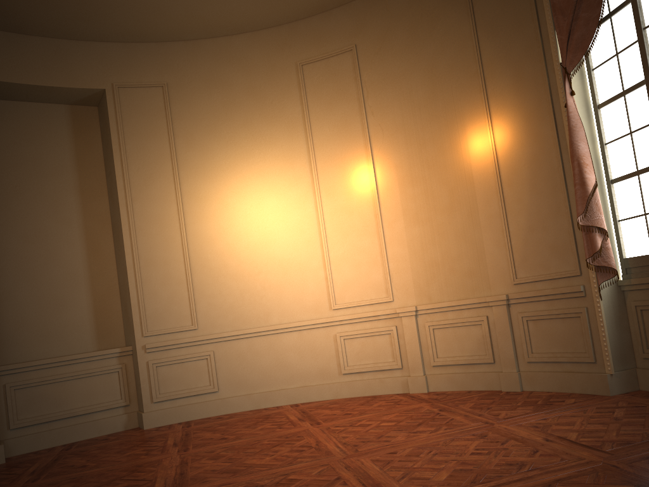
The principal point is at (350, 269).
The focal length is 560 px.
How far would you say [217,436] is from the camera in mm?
5031

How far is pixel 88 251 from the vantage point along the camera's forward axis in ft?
20.9

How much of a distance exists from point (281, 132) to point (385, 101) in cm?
125

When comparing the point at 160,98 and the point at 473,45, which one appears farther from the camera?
the point at 160,98

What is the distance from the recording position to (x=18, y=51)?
5.81 meters

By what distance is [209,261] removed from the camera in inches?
248

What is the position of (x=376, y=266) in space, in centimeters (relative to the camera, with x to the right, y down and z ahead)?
(28, -4, 603)

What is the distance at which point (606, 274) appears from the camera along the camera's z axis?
4.44m

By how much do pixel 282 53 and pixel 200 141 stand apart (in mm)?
1365

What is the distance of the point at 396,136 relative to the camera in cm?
590

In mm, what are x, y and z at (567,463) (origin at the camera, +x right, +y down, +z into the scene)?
(1160, 1035, 3003)

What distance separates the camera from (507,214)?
5.14 m

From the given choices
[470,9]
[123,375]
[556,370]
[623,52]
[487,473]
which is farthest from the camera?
[123,375]

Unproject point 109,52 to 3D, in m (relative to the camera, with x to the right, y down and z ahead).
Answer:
(-2.68, -2.41, 6.25)

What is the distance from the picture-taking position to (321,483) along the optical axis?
3.26m

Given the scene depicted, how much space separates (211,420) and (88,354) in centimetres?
149

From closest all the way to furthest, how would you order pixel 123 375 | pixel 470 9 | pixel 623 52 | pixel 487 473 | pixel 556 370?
pixel 487 473
pixel 623 52
pixel 556 370
pixel 470 9
pixel 123 375

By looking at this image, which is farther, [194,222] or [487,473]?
[194,222]

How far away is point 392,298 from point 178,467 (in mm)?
2739

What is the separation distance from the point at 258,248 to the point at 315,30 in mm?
2522

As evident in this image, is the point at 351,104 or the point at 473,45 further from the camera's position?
the point at 351,104

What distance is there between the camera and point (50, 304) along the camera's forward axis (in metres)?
6.10

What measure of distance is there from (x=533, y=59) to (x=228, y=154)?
134 inches
